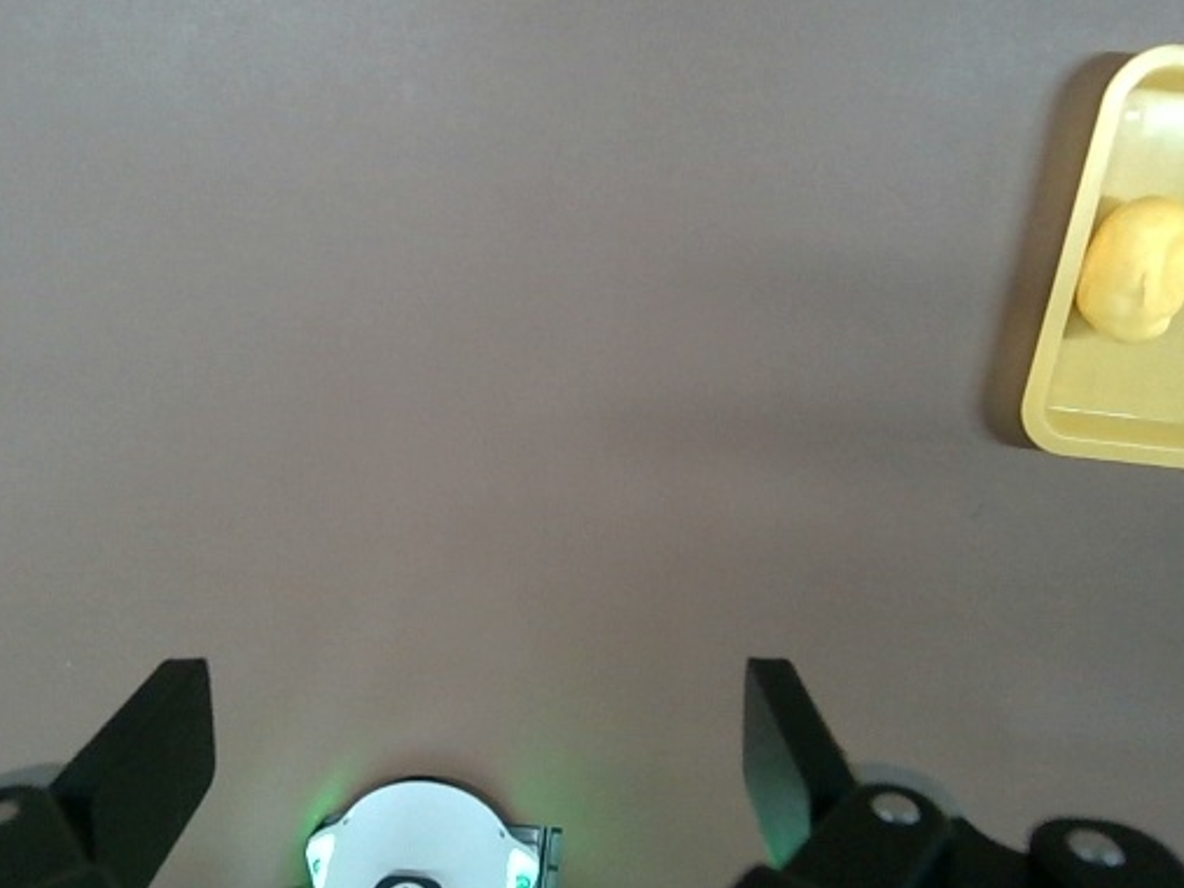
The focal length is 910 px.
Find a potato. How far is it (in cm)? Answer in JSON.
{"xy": [1138, 265], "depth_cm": 55.7}
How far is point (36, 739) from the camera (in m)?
0.709
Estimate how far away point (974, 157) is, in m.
0.577
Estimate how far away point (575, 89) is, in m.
0.576
